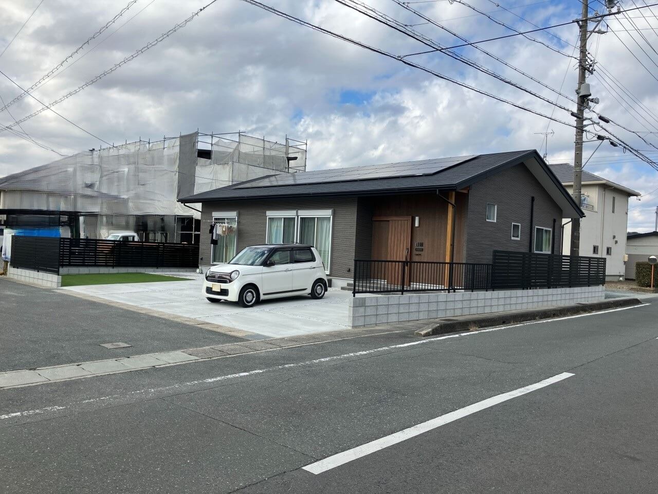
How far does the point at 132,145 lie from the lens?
3681 cm

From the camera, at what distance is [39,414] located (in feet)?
16.2

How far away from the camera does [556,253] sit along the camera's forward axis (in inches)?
870

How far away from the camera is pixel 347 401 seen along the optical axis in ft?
18.5

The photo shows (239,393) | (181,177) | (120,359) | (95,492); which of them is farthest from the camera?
(181,177)

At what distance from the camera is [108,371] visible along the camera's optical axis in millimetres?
6688

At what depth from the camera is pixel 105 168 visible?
33000mm

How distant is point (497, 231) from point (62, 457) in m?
15.9

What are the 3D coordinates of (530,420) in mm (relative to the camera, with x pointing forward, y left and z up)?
(5184, -1974, -1696)

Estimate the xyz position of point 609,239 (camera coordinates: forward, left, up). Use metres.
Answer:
(34.97, -18.59, 0.53)

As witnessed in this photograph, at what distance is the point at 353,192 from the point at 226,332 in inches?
332

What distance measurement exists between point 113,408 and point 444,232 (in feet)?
41.5

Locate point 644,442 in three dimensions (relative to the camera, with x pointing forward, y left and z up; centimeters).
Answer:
(465, -278, -172)

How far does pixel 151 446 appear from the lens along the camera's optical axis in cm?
420

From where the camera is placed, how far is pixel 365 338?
9.65 meters

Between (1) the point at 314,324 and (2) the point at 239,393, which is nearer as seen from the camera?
(2) the point at 239,393

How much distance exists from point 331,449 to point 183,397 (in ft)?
6.87

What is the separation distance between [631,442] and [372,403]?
94.2 inches

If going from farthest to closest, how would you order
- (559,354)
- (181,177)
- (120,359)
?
(181,177), (559,354), (120,359)

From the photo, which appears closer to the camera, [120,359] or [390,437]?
[390,437]

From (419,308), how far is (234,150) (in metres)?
24.2

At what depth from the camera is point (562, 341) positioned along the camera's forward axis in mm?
10102

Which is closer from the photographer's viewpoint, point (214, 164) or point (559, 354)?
point (559, 354)
